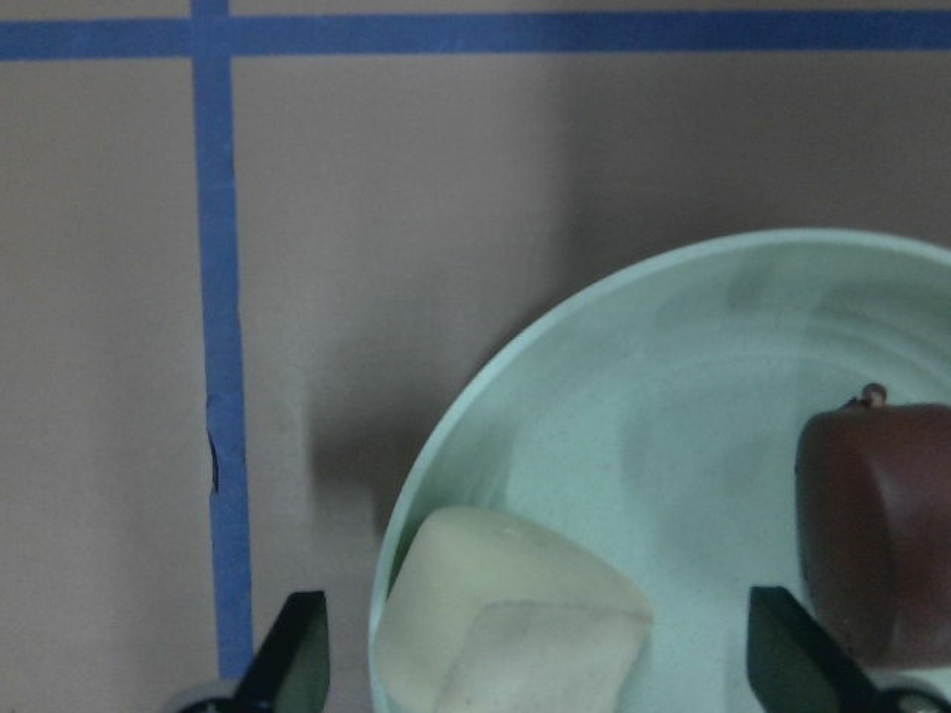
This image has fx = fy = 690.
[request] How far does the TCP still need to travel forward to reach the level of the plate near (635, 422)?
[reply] 2.3 cm
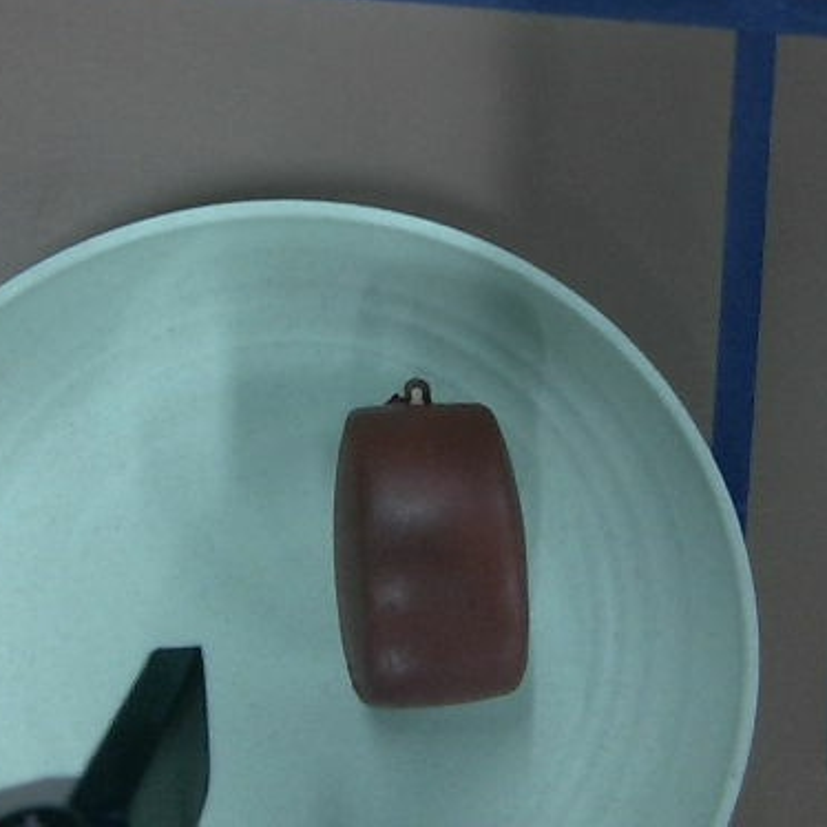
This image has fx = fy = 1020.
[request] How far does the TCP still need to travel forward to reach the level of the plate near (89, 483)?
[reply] 6.7 cm
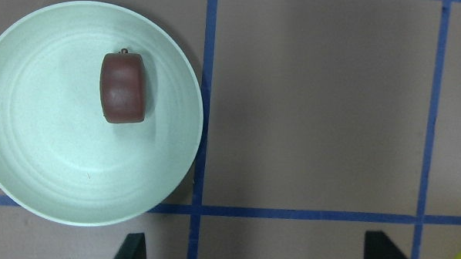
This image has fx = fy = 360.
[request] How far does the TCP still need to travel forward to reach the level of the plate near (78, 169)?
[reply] 18.2 cm
